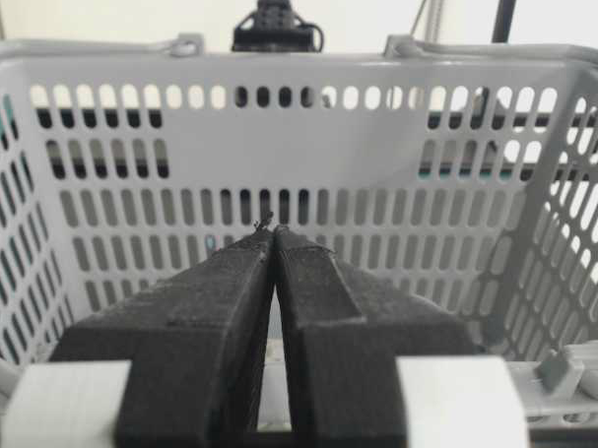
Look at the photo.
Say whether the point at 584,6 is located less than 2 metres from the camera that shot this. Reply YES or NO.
YES
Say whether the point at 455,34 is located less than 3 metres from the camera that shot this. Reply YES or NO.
YES
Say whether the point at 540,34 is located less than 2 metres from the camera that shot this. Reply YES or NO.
YES
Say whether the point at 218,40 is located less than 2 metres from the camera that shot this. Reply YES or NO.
YES
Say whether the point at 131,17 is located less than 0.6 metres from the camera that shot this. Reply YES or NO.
NO
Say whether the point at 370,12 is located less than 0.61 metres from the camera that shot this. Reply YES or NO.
NO
